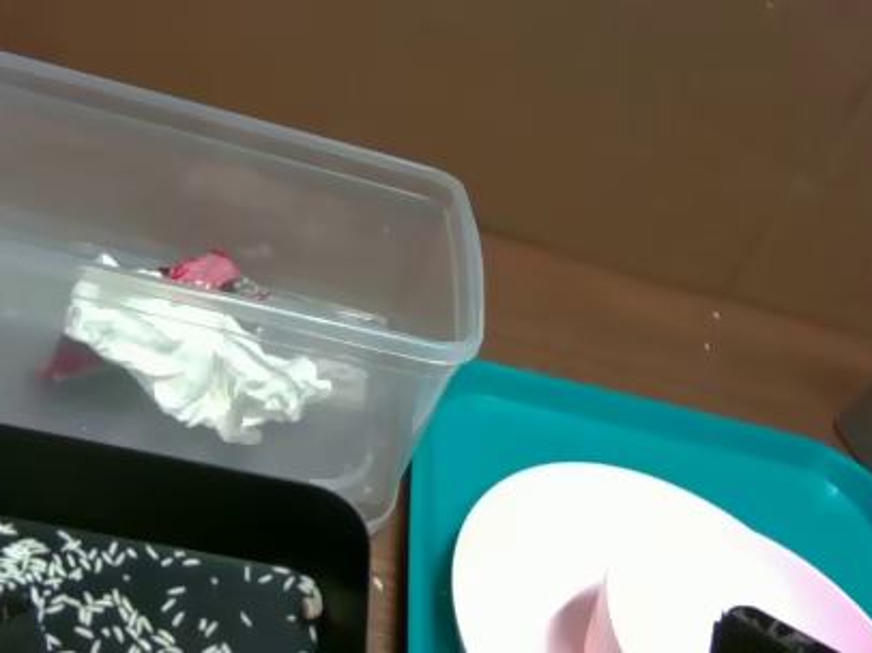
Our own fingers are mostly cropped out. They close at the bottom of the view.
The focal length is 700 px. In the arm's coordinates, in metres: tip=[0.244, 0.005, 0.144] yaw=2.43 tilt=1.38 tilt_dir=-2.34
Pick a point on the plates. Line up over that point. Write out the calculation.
Plates: at (634, 602)
Spot straight below the gripper: below the image
Gap right in the image ≈ 0.123 m
Gap up in the image ≈ 0.097 m
Image right, in the arm's axes = (cos(yaw), sin(yaw)) = (cos(2.43), sin(2.43)) = (-0.757, 0.653)
Image up, in the arm's axes = (-sin(yaw), cos(yaw)) = (-0.653, -0.757)
Move = gap right · image right + gap up · image up = 0.123 · (-0.757, 0.653) + 0.097 · (-0.653, -0.757) = (-0.156, 0.007) m
Target = tip + move = (0.244, 0.005) + (-0.156, 0.007) = (0.088, 0.012) m
Length of the move = √((-0.156)² + 0.007²) = 0.156 m
Lined up already (within 0.02 m)? 0.156 ≥ 0.02, so no
